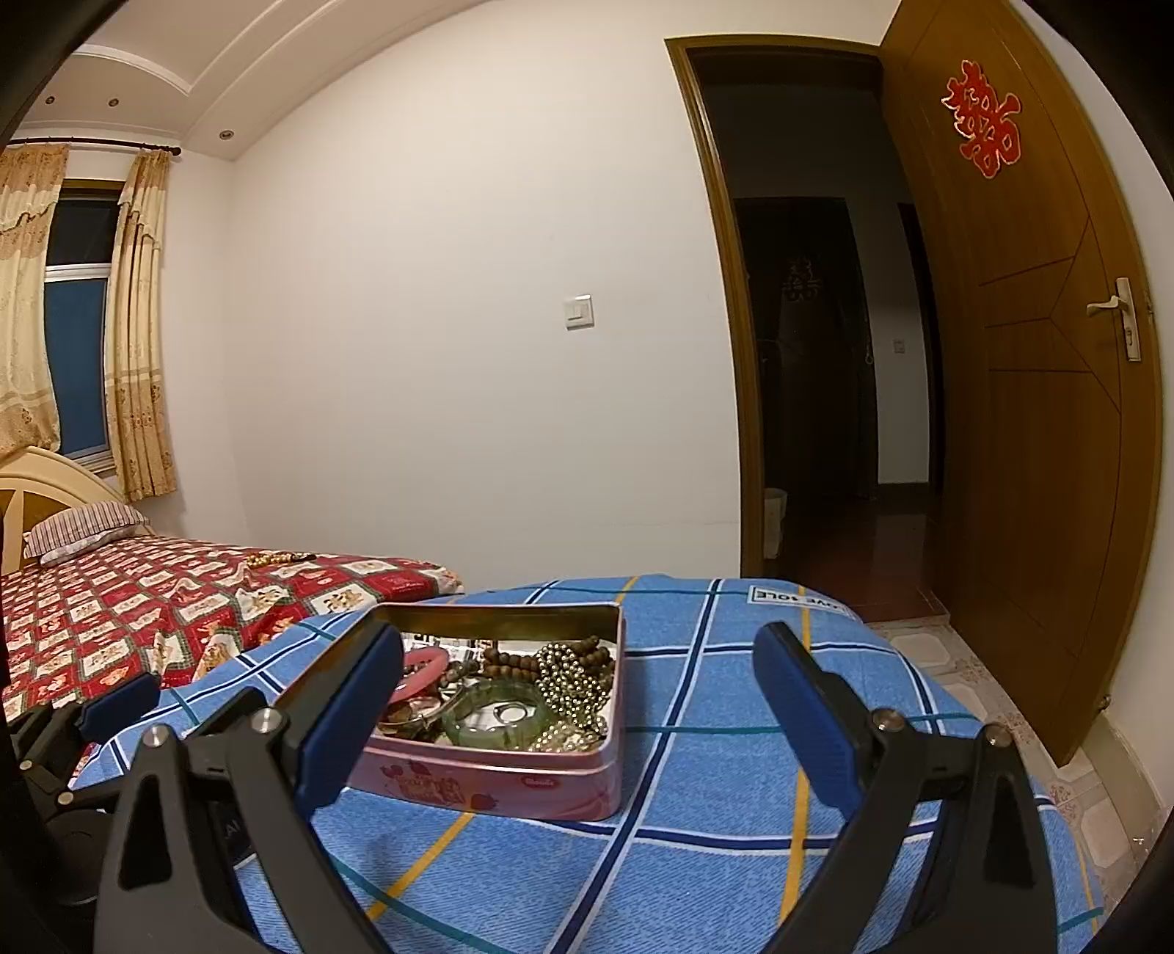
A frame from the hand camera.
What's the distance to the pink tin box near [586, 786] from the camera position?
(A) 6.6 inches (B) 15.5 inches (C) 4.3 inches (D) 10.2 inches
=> A
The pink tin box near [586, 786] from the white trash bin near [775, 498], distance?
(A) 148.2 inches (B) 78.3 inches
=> B
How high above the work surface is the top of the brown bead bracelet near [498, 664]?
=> 1.2 inches
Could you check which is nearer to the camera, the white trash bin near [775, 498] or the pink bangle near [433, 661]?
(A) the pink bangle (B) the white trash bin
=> A
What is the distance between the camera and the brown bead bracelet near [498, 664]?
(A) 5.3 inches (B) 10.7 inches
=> B
